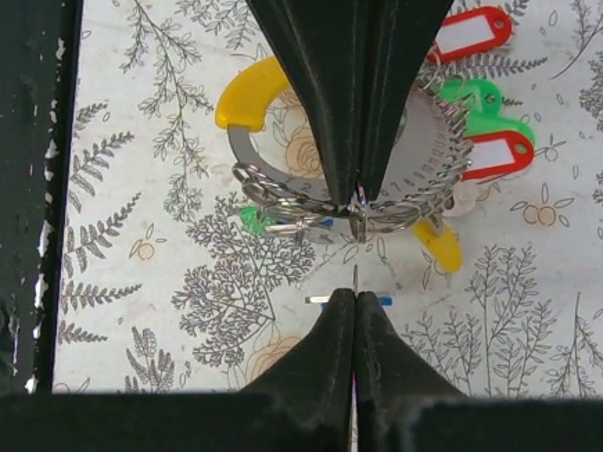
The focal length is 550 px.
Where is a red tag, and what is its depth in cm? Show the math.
Location: (481, 29)
Endpoints: (463, 13), (474, 53)
Apparent size = √((474 - 463)² + (53 - 13)²) = 41 px
Physical size ≈ 2.1 cm
Distance = focal length × physical size / apparent size = 550 × 2.1 / 41 = 28.2 cm
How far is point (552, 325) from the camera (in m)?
0.26
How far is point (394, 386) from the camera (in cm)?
8.2
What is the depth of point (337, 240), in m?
0.26
